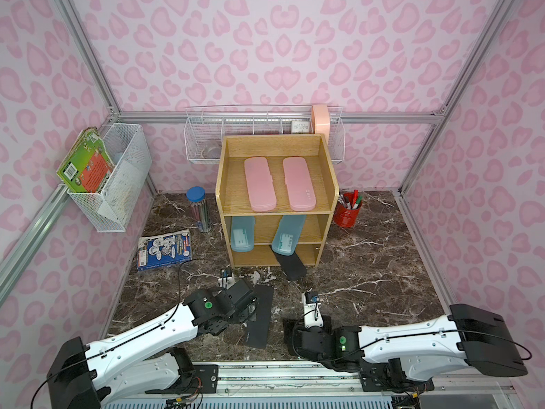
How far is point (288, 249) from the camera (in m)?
0.82
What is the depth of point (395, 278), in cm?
94.9
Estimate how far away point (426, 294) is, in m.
0.91
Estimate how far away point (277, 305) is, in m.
0.90
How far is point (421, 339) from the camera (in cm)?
47.1
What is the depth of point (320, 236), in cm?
85.9
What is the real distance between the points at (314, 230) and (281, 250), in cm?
14.6
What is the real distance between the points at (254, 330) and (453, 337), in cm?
54.8
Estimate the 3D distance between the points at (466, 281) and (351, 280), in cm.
38.5
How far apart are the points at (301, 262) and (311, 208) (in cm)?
28.9
